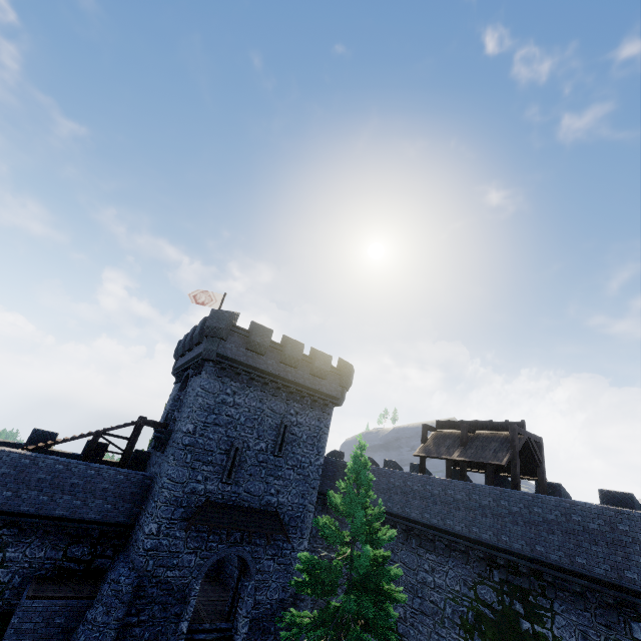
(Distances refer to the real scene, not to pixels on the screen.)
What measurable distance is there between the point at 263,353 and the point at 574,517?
17.4 m

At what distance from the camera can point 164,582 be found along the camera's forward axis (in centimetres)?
1594

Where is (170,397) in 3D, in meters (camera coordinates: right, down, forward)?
(-12.21, 6.25, 26.14)

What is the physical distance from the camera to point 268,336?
70.1 feet

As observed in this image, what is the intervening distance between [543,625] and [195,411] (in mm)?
18874

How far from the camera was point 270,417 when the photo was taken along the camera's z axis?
21109 millimetres

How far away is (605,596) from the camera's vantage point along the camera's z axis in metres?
12.0

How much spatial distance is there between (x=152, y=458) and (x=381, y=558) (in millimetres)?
16273

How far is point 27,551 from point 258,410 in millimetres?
13036

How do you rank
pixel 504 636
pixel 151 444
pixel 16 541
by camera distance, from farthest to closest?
pixel 151 444 > pixel 16 541 > pixel 504 636

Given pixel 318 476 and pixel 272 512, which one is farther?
pixel 318 476

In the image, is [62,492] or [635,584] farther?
[62,492]

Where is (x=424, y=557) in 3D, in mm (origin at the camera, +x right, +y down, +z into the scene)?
(5953, 13603, 18406)

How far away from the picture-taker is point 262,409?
2094cm

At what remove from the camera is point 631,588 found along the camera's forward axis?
11.4 meters

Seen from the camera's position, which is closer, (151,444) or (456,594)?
(456,594)

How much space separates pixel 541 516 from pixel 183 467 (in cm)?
1775

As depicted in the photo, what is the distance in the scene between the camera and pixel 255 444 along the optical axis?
20125 mm

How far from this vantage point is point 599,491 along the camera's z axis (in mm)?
16328

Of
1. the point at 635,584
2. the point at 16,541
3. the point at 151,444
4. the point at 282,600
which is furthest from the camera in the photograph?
the point at 151,444

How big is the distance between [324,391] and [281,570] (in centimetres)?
1095

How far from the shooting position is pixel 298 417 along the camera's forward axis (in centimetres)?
2225

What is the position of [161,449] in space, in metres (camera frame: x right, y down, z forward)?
(-10.26, 8.32, 20.72)
